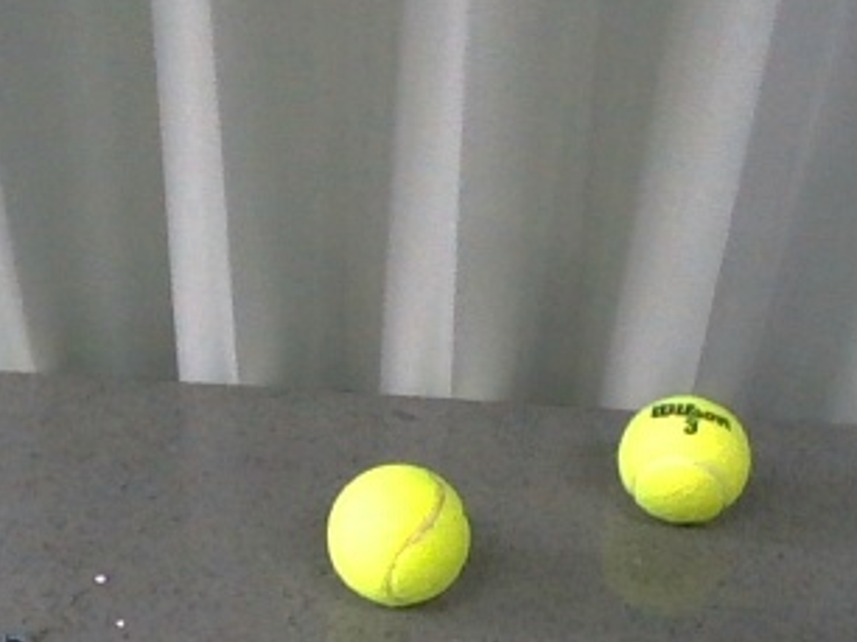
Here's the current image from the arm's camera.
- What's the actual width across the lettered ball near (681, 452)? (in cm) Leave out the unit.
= 6.8
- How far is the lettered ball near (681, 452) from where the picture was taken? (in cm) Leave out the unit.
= 58.0
